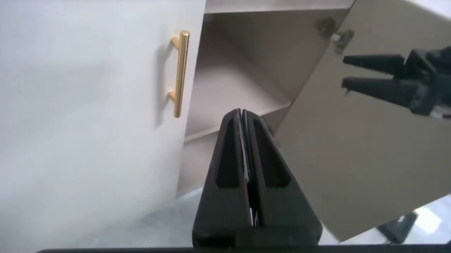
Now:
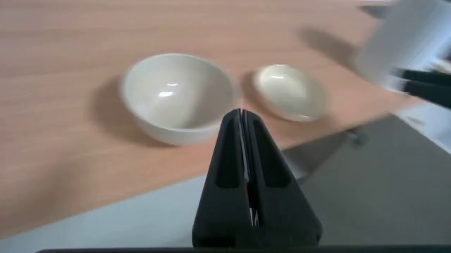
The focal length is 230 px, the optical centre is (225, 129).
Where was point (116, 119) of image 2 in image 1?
out of view
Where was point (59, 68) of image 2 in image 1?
out of view
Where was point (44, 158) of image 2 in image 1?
out of view
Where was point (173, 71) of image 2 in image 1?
out of view
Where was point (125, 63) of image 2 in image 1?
out of view
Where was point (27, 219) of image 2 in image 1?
out of view
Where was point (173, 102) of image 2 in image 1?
out of view
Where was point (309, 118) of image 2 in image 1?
out of view
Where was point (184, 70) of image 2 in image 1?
out of view
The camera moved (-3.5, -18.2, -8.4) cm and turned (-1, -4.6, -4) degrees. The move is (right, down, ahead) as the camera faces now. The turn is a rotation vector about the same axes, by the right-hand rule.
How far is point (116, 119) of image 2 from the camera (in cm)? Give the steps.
Match in image 1: out of view, so can't triangulate
Depth ≈ 32.8 cm
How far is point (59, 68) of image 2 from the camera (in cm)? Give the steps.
Match in image 1: out of view, so can't triangulate
Depth ≈ 35.4 cm
